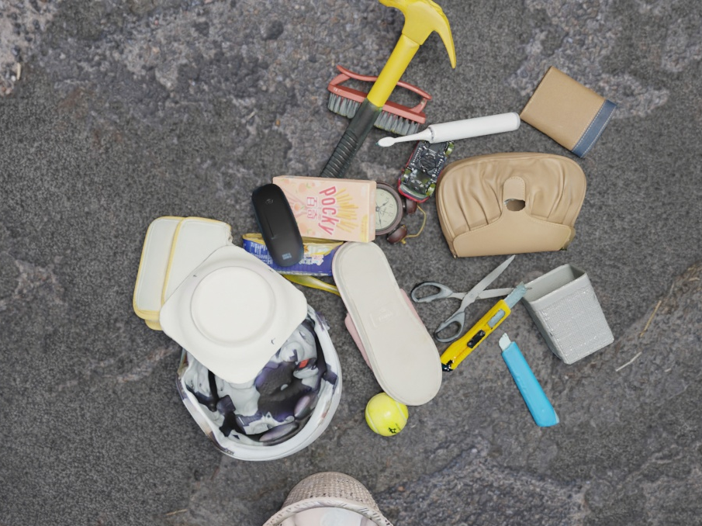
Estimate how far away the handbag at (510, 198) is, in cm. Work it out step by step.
Edges: (435, 202), (583, 202)
Physical size across the line of sight ~ 21.0 cm
Size in pixels = 583 - 435 = 148 px
Focal length ~ 710 px
Depth = focal length * physical size / size in pixels = 710 * 21.0 / 148 = 100.7 cm
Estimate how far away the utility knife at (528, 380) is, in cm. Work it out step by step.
Edges: (504, 333), (551, 426)
Physical size across the line of sight ~ 16.0 cm
Size in pixels = sqrt((551 - 504)**2 + (426 - 333)**2) = 104 px
Depth = focal length * physical size / size in pixels = 710 * 16.0 / 104 = 109.2 cm
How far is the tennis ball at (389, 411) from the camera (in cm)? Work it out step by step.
Edges: (366, 404), (404, 427)
Physical size across the line of sight ~ 6.7 cm
Size in pixels = sqrt((404 - 366)**2 + (427 - 404)**2) = 44 px
Depth = focal length * physical size / size in pixels = 710 * 6.7 / 44 = 108.1 cm
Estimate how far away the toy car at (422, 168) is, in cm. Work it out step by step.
Edges: (447, 141), (419, 203)
Physical size across the line of sight ~ 9.6 cm
Size in pixels = sqrt((447 - 419)**2 + (203 - 141)**2) = 68 px
Depth = focal length * physical size / size in pixels = 710 * 9.6 / 68 = 100.2 cm
